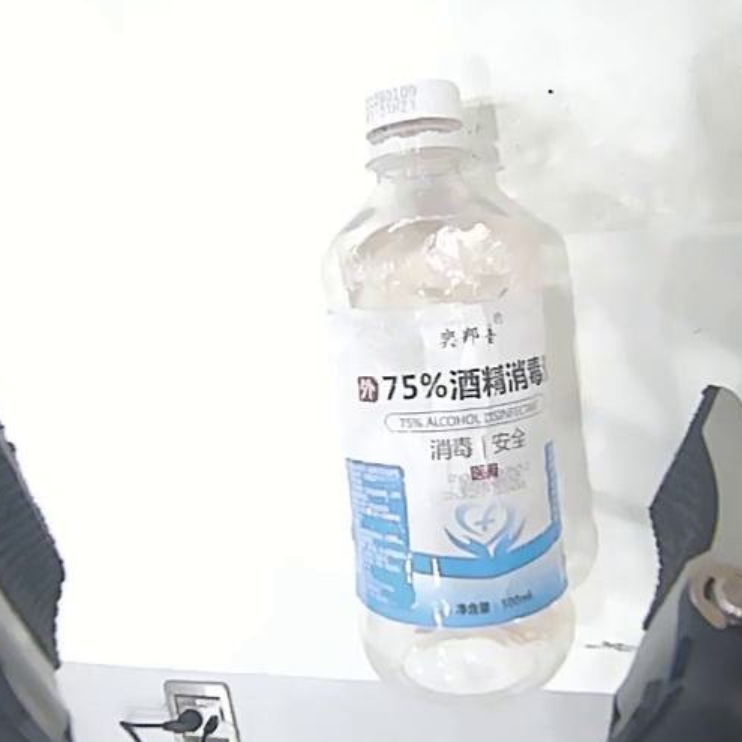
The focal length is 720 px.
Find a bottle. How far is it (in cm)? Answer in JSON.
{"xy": [447, 288], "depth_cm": 19.1}
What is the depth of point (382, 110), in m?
0.20
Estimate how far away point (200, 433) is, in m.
0.29
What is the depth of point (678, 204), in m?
0.22
